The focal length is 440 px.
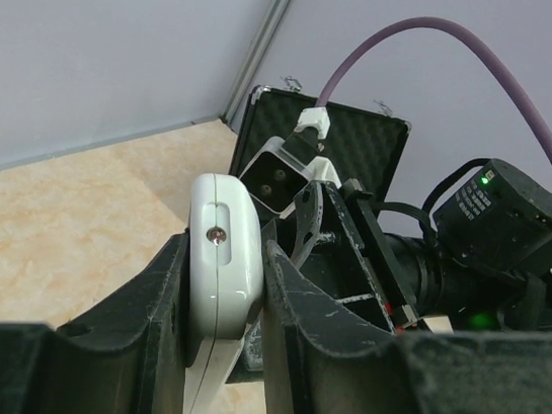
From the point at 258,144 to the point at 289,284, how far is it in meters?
0.532

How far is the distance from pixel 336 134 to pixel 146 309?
627 mm

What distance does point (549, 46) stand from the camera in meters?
0.661

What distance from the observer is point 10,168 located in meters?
0.573

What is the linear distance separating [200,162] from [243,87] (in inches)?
9.67

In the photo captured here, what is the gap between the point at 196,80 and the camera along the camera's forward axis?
2.730ft

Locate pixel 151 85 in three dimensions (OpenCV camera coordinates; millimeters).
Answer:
(-217, -212, 735)

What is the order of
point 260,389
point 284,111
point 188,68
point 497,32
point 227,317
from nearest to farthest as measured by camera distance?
point 227,317 < point 260,389 < point 284,111 < point 497,32 < point 188,68

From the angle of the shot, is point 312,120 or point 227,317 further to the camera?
point 312,120

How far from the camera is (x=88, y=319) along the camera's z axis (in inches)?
3.03

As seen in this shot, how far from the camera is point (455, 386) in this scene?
0.110 feet

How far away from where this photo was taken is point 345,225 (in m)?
0.254

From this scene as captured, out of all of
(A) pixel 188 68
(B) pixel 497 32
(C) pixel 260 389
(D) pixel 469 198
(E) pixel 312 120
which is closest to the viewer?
(D) pixel 469 198

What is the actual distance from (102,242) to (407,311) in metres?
0.444

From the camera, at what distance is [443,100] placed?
75.8cm

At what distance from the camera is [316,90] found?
0.877 metres

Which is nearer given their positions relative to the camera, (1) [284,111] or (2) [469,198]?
(2) [469,198]

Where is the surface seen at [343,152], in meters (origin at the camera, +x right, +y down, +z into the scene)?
(0.105, -0.087, 0.709)

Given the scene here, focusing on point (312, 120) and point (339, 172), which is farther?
point (339, 172)

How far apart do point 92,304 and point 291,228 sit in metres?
0.316

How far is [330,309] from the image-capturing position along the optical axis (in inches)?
3.53

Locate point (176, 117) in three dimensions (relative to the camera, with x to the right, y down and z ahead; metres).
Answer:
(-0.203, -0.181, 0.868)

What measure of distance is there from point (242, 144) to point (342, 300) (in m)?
0.407
